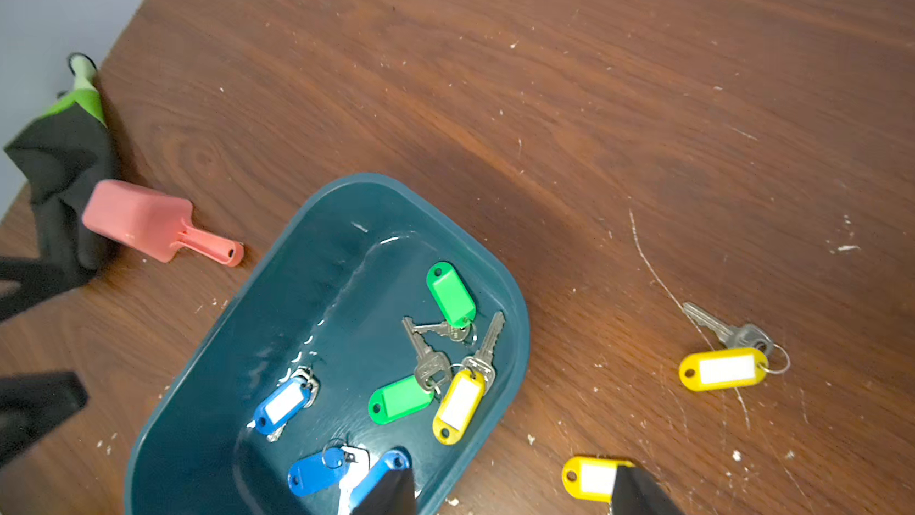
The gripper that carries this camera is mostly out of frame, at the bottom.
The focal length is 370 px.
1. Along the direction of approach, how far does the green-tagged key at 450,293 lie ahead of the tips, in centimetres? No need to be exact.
Close to 17 cm.
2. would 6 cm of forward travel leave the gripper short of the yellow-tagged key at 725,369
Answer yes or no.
Yes.
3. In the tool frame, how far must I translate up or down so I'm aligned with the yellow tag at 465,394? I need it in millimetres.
The gripper's vertical error to the yellow tag at 465,394, expressed in its own frame, is 85 mm down.
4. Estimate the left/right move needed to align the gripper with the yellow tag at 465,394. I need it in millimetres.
About 29 mm left, I think.
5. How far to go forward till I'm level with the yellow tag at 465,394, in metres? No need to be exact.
0.13 m ahead.
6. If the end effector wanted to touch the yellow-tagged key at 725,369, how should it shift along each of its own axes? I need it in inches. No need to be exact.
Move the gripper 5 in right, 2 in down and 4 in forward.
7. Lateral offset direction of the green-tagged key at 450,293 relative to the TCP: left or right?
That's left.
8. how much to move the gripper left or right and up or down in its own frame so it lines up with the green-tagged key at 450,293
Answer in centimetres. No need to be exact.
The alignment correction needed for the green-tagged key at 450,293 in gripper coordinates is 4 cm left and 4 cm down.
